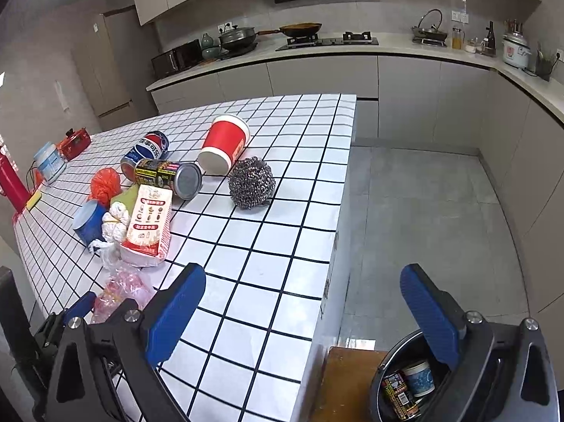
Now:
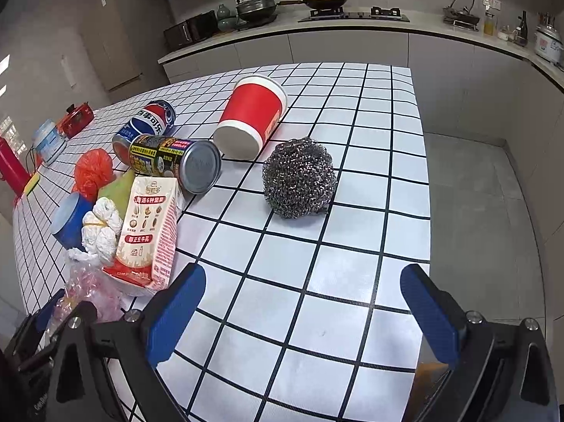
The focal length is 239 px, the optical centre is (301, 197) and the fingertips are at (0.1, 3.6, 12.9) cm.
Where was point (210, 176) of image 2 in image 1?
[194, 187]
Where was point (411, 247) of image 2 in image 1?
[322, 222]
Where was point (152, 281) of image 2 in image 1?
[158, 253]
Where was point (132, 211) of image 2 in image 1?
[139, 208]
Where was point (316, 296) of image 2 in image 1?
[258, 252]
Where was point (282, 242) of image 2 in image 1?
[240, 223]
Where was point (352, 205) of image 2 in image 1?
[286, 199]
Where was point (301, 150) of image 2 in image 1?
[249, 164]
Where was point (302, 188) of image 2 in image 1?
[250, 187]
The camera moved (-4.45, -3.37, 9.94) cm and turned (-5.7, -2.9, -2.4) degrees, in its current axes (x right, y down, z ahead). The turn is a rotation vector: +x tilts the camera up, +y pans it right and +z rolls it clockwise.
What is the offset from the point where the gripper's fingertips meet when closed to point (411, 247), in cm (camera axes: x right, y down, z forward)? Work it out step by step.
Same point in image 1: (322, 222)
Lens distortion: too large to triangulate
Estimated depth ≈ 15.9 cm
Right of the camera ≈ 8.0 cm
Down from the camera ≈ 3.7 cm
Offset = (right, down, depth) − fingertips = (8.0, 3.7, 15.9) − (0.1, 3.6, 12.9) = (7.9, 0.1, 3.0) cm
Between the fingers? no
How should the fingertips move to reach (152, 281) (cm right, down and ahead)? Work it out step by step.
Same point in image 1: (158, 253)
Lens distortion: too large to triangulate
Estimated depth ≈ 14.6 cm
Right of the camera ≈ -11.3 cm
Down from the camera ≈ 6.3 cm
Offset = (right, down, depth) − fingertips = (-11.3, 6.3, 14.6) − (0.1, 3.6, 12.9) = (-11.4, 2.7, 1.7) cm
Between the fingers? no
